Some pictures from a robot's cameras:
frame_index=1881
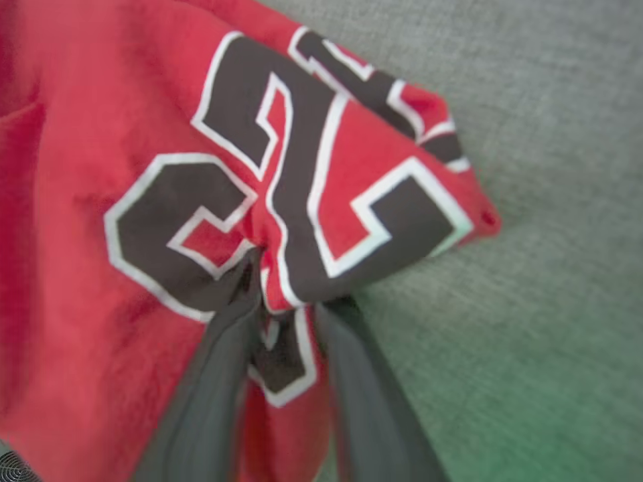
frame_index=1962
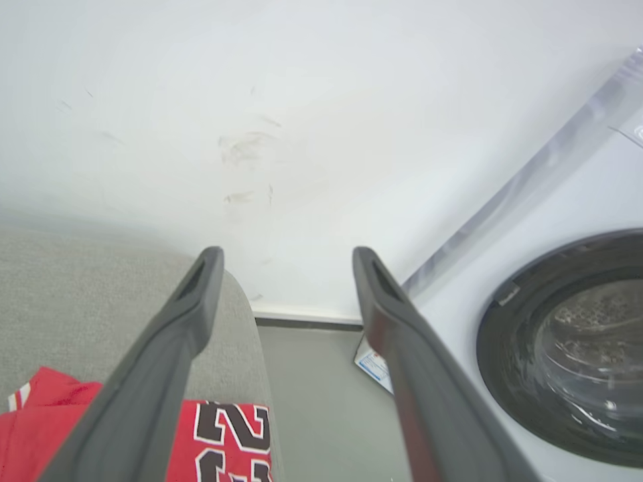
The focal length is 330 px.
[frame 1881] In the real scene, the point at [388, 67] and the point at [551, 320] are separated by seven centimetres, point to point.
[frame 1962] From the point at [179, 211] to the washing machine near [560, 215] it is fifty-nine centimetres.
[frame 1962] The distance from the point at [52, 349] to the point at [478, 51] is sixty-two centimetres.
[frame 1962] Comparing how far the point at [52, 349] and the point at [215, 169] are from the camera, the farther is the point at [215, 169].
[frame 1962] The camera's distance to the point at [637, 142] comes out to forty-six centimetres.
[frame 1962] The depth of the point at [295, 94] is forty-four centimetres.
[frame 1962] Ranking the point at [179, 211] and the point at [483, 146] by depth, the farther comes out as the point at [483, 146].
